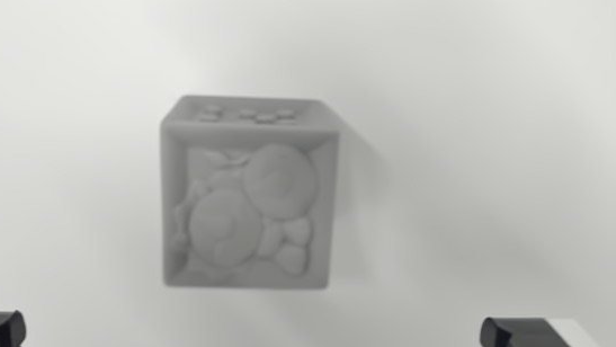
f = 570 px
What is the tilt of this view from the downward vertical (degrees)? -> 16
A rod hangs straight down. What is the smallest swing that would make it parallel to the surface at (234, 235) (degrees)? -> 87
